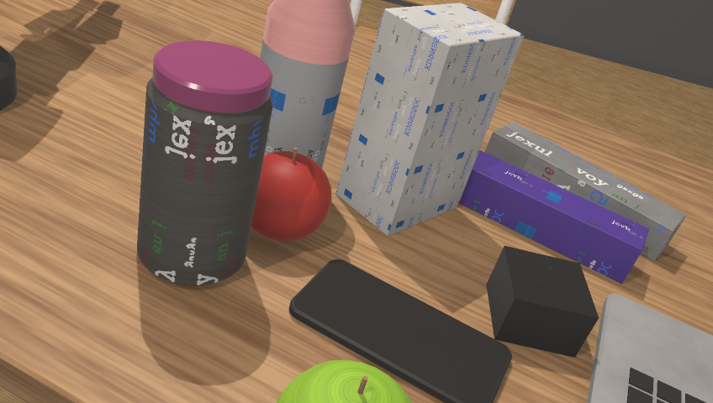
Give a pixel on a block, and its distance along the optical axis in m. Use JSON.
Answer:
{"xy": [540, 302], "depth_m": 0.442}

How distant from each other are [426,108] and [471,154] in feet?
0.324

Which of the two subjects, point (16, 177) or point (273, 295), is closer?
point (273, 295)

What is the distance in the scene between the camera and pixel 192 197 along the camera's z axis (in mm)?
387

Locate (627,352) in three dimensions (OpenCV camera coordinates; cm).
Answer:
(19.2, 10.7, 46.4)

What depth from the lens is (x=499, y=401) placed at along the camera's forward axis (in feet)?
1.358

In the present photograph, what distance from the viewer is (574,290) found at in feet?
1.515

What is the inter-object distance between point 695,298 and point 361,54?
0.486 meters

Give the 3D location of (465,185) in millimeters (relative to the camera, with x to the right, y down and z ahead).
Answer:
(96, -14, 578)

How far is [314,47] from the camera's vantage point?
18.13 inches

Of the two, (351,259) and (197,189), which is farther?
(351,259)

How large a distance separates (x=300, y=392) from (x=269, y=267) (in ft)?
0.553

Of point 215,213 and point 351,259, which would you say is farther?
point 351,259

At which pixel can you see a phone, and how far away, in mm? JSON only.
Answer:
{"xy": [402, 334], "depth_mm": 431}

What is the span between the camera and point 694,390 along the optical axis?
1.467 ft

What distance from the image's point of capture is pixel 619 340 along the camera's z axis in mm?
472

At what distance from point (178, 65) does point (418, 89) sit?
177mm

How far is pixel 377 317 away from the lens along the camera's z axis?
1.440ft

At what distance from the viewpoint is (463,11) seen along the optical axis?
0.515 metres

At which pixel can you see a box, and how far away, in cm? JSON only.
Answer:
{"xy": [587, 183], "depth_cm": 61.3}

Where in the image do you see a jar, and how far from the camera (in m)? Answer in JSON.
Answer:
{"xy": [202, 159], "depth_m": 0.373}
